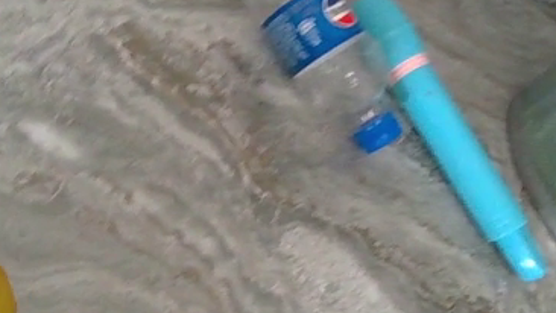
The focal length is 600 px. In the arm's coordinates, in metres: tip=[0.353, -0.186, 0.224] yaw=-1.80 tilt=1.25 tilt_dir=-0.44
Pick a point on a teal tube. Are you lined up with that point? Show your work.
Teal tube: pixel (445, 140)
Spot straight below the gripper: below the picture
Error right in the picture: about 0.219 m
Error up in the picture: about 0.218 m
Picture right, in the arm's axes = (cos(yaw), sin(yaw)) = (cos(-1.80), sin(-1.80)) = (-0.227, -0.974)
Picture up, in the arm's axes = (-sin(yaw), cos(yaw)) = (0.974, -0.227)
Move = error right * picture right + error up * picture up = 0.219 * (-0.227, -0.974) + 0.218 * (0.974, -0.227) = (0.163, -0.263) m
Goal = tip + move = (0.353, -0.186) + (0.163, -0.263) = (0.516, -0.449) m
Length of the move = sqrt(0.163^2 + (-0.263)^2) = 0.309 m
Lined up (within 0.02 m)? 0.309 >= 0.02, so no
